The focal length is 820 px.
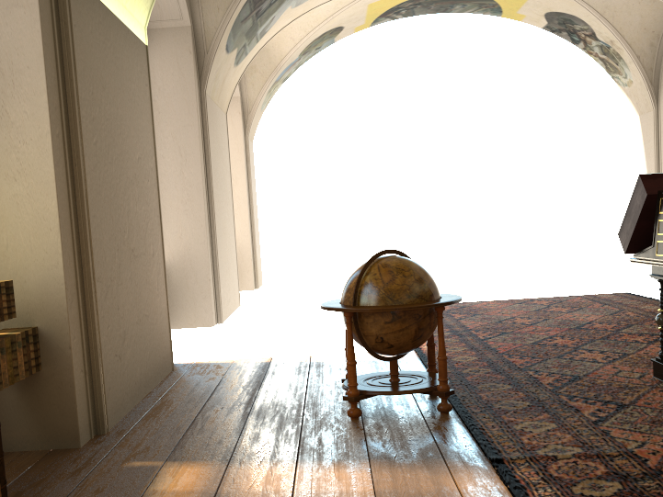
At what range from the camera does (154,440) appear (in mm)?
6670

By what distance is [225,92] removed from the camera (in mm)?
17015

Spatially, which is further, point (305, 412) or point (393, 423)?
point (305, 412)

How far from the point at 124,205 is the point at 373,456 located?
12.9ft

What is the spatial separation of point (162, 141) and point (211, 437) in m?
8.63

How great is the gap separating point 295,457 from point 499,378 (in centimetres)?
307

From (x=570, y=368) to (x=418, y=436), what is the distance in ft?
9.55

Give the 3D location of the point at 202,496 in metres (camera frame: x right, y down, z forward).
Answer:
(-0.83, 1.61, 5.17)

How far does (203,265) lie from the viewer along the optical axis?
47.2 ft

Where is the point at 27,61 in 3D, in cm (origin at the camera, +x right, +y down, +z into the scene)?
(-240, -147, 646)

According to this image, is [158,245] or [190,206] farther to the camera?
[190,206]

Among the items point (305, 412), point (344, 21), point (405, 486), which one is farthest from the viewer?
point (344, 21)

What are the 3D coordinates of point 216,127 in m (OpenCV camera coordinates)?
(-2.25, -2.36, 16.05)

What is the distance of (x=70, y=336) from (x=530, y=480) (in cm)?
375

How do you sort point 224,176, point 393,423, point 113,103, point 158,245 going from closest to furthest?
point 393,423 < point 113,103 < point 158,245 < point 224,176

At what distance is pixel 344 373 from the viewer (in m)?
9.23

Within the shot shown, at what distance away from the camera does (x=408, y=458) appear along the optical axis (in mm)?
5758

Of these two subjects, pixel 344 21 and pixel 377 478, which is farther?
pixel 344 21

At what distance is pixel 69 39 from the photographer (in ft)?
22.6

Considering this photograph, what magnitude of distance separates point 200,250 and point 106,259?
694 cm

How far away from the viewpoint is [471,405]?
7176 mm

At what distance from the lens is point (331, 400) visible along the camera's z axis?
7.83 metres

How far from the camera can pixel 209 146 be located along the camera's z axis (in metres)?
14.8
